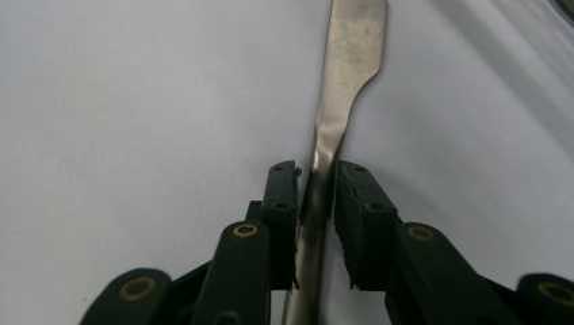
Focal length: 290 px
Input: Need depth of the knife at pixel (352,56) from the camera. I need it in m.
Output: About 0.104 metres
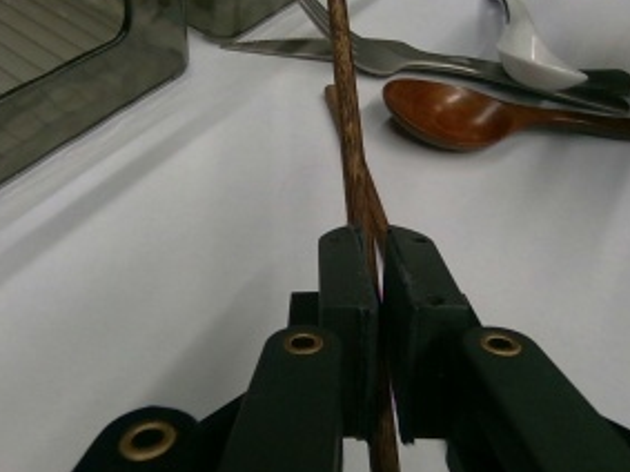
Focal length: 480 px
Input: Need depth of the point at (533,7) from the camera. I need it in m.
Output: About 0.311 metres
